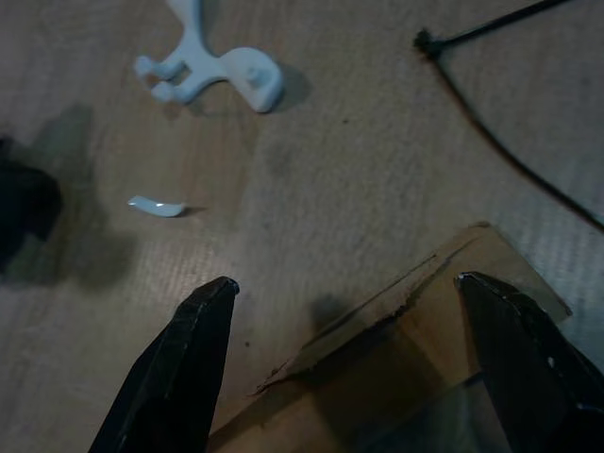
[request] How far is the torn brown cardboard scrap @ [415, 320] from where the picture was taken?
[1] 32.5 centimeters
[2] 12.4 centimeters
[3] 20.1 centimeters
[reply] [2]
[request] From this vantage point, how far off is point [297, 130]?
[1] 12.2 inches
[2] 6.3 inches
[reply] [2]
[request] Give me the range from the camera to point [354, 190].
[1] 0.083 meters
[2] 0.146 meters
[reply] [2]
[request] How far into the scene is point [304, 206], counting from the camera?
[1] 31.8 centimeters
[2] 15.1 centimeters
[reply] [2]
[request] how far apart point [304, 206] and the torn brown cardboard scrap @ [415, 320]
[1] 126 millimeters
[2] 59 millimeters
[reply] [2]
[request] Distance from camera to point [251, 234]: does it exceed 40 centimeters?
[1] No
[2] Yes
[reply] [1]
